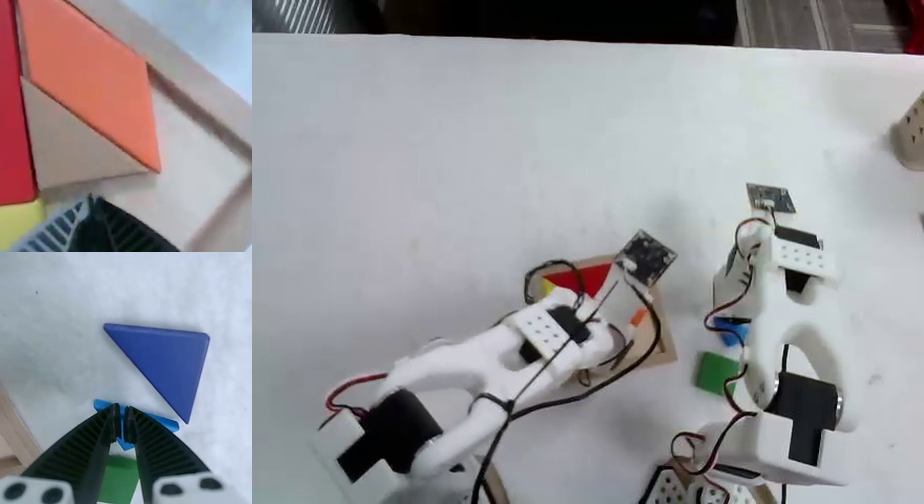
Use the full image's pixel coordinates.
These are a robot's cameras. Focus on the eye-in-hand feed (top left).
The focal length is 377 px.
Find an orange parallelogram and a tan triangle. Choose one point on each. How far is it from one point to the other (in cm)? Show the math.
Orange parallelogram: at (91, 66), depth ≈ 11.3 cm
Tan triangle: at (67, 145), depth ≈ 11.3 cm
Difference across the image ≈ 2.5 cm
Depth difference = 11.3 - 11.3 = 0.0 cm
Straight-line distance = √(difference across the image² + depth difference²) = √(2.5² + 0.0²) = 2.5 cm
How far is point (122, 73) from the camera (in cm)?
11.4
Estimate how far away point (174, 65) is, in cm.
11.8
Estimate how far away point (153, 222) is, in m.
0.123
